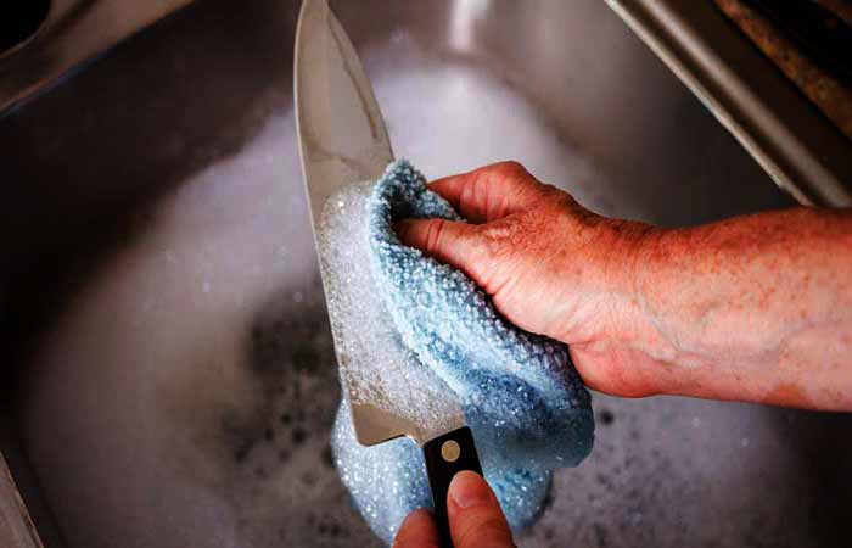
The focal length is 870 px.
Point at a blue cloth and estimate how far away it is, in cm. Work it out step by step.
Position in the image: (472, 365)
Opposite edges: (392, 165), (516, 526)
Apparent size = √((516 - 392)² + (526 - 165)²) = 382 px
True size ≈ 17.0 cm
Distance = focal length · true size / apparent size = 870 · 17.0 / 382 = 38.7 cm
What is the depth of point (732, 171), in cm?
49.2
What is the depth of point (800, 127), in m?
0.457
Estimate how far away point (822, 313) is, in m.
0.330
